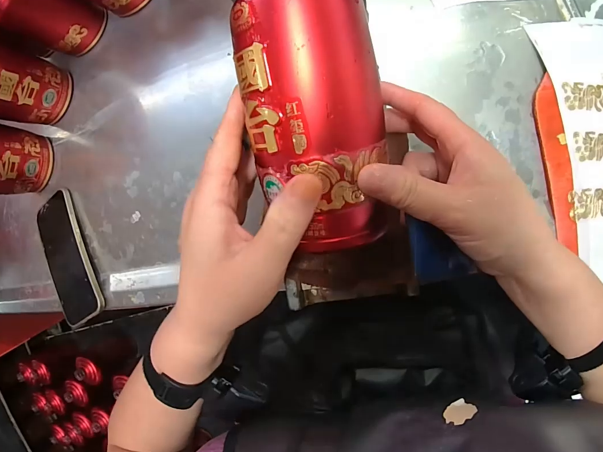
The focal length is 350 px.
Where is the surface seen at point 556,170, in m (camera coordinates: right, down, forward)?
(0.224, -0.050, 0.250)

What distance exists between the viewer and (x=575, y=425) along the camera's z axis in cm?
14.4

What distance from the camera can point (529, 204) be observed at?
6.57 inches

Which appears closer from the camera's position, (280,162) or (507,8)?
(280,162)

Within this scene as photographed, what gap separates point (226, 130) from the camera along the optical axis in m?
0.203

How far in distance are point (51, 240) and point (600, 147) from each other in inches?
23.81

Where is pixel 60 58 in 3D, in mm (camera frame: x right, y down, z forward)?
(-345, -234, 371)

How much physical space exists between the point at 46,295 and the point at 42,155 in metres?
0.179

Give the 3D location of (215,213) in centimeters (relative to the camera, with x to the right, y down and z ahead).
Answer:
(-4.7, -0.7, 18.8)

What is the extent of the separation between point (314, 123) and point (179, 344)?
16.1 cm

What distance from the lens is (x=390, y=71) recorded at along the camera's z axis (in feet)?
0.944

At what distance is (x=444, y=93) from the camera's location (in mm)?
276

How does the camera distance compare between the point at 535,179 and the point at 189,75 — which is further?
the point at 189,75

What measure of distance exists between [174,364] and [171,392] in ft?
0.111

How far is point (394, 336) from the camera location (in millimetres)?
307

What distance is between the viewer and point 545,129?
0.818 feet

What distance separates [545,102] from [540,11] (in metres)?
0.111

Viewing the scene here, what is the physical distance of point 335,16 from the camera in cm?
17.6

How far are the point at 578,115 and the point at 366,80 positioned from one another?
222 mm

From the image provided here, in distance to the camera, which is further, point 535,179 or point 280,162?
point 535,179

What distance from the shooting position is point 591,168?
0.790ft
